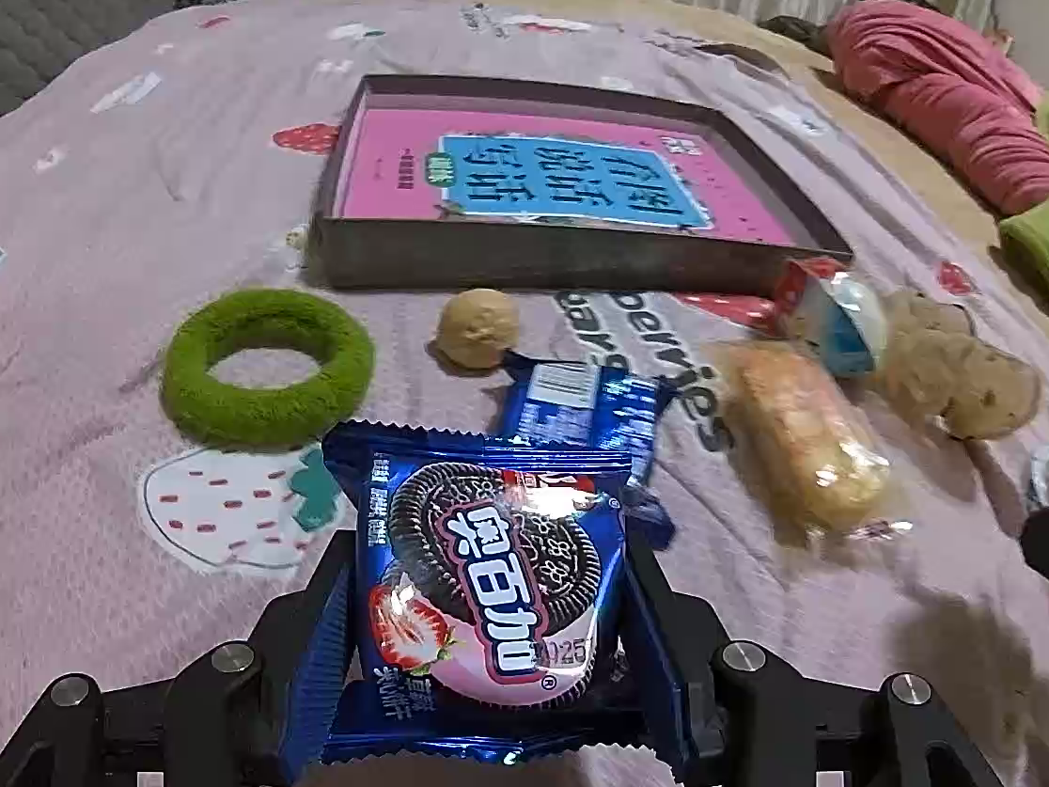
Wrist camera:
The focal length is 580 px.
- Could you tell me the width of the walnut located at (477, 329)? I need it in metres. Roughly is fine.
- 0.03 m
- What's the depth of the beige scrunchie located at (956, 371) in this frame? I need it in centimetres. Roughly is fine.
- 20 cm
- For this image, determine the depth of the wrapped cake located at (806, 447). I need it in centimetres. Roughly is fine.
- 18 cm
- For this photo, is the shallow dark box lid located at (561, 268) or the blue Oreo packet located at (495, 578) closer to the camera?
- the blue Oreo packet
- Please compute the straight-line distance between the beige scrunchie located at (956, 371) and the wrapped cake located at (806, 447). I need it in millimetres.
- 102 mm
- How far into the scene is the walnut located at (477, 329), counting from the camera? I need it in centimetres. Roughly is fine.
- 23 cm
